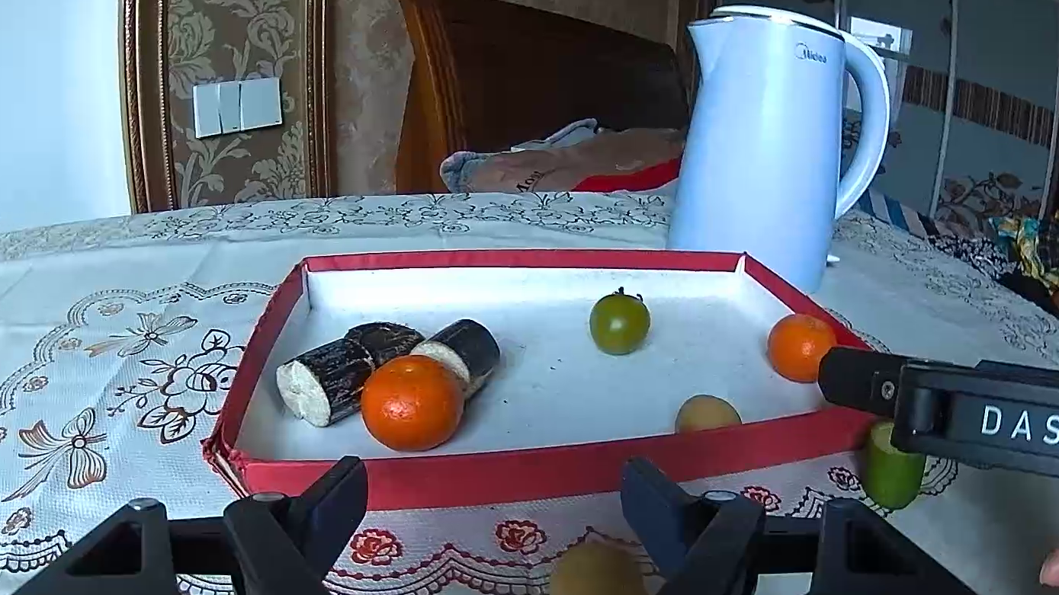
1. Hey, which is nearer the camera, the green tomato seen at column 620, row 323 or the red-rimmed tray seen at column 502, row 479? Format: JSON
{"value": "red-rimmed tray"}
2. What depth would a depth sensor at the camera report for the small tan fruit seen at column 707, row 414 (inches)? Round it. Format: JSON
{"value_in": 9}
